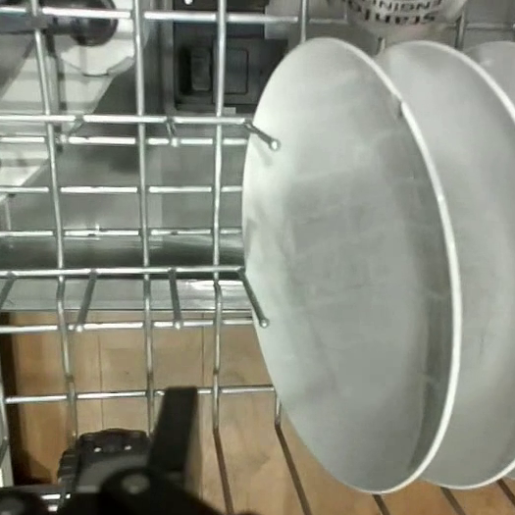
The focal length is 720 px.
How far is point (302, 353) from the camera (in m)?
0.372
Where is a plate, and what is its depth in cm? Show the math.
Position in the image: (349, 258)
Opposite edges: (310, 41), (391, 489)
Apparent size = sqrt((391 - 310)^2 + (489 - 41)^2) = 455 px
Real size ≈ 19.0 cm
Depth = focal length * real size / apparent size = 720 * 19.0 / 455 = 30.1 cm
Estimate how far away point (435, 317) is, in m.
0.250
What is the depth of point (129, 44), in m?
0.386
